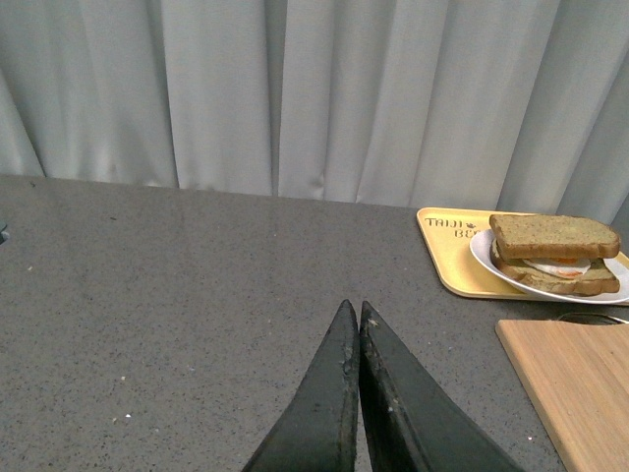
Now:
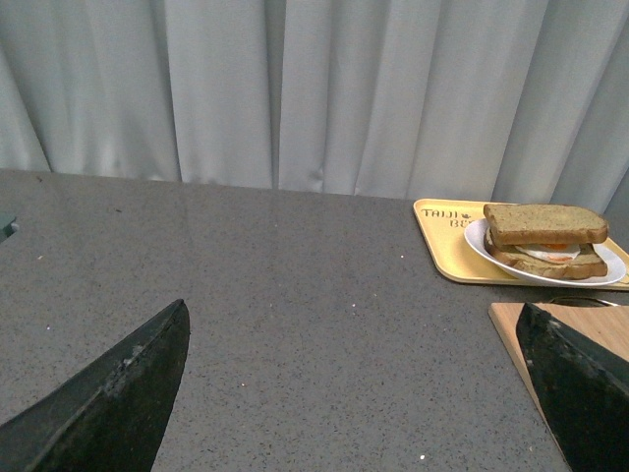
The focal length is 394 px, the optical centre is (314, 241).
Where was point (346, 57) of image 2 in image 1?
[349, 62]
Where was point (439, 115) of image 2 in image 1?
[444, 122]
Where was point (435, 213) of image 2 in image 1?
[439, 223]
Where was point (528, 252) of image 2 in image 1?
[536, 266]
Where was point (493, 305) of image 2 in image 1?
[501, 322]
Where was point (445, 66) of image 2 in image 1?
[451, 72]
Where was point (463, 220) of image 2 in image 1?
[468, 230]
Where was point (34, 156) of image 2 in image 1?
[28, 161]
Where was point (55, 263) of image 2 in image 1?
[46, 274]
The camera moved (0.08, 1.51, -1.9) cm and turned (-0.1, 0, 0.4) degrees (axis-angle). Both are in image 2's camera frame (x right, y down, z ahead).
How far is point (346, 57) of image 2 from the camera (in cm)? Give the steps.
Same point in image 1: (349, 62)
Lens distortion: small
With the camera's turn undone = (349, 62) rotated by (0.1, 0, -0.4) degrees = (348, 61)
Parallax in y = 61 - 57 = 4 px, too small to triangulate
Depth by eye: about 60.8 cm
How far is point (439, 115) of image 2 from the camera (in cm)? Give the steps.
Same point in image 1: (444, 122)
Lens distortion: small
With the camera's turn undone = (444, 122) rotated by (0.1, 0, -0.4) degrees = (443, 120)
Parallax in y = 120 - 115 = 5 px, too small to triangulate
Depth by eye: about 64.8 cm
